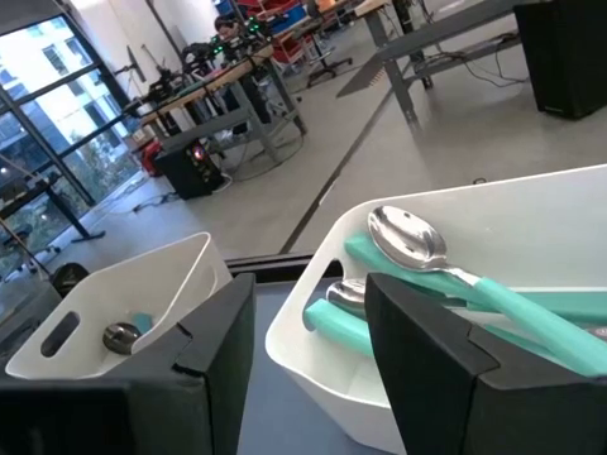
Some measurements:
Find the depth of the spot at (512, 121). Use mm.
It's 2181 mm away.
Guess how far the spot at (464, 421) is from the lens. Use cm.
6 cm.
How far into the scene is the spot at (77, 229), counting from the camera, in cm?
The camera is 439 cm from the spot at (77, 229).
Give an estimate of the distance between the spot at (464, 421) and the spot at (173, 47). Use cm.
Roughly 448 cm in a straight line.
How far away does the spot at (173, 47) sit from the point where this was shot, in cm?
Roughly 396 cm.
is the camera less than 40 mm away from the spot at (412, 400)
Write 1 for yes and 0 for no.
0
